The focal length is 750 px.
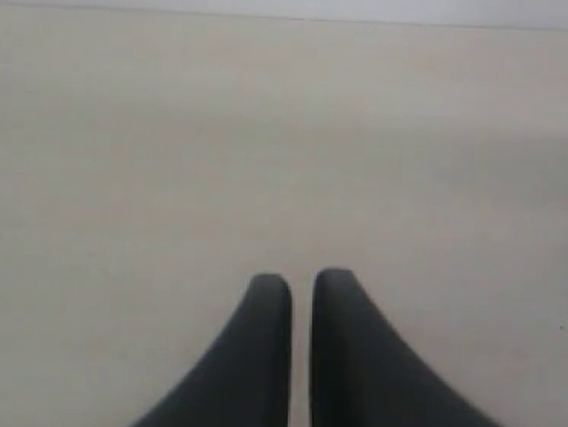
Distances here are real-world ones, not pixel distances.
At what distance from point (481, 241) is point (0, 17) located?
480mm

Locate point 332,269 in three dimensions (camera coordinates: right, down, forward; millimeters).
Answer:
(26, 30, 402)

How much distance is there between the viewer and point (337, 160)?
1.629 feet

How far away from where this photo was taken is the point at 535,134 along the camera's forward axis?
0.53 m

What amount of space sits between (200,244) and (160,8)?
0.35m

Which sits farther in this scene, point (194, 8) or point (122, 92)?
point (194, 8)

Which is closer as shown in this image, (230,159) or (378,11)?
(230,159)

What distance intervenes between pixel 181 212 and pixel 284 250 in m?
0.07

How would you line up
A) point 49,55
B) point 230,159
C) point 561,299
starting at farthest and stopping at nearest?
point 49,55 > point 230,159 > point 561,299

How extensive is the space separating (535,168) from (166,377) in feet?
0.92

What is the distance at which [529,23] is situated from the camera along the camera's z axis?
0.70m

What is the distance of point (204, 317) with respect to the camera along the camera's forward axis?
1.241ft

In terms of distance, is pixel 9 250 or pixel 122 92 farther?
pixel 122 92

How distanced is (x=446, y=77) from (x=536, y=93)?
71 millimetres

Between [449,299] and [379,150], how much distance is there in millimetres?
148

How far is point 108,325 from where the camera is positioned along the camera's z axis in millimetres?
374

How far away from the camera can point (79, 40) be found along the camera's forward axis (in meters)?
0.64

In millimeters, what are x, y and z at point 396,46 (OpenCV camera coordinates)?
(100, -148, 653)

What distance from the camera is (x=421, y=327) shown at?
1.230ft

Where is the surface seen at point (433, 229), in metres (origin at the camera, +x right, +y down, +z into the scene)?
(0.087, 0.009, 0.437)

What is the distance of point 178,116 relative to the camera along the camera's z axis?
539 millimetres

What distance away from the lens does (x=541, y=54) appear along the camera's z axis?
0.64 meters

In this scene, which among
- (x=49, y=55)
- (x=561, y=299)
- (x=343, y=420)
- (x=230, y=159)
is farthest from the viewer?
(x=49, y=55)
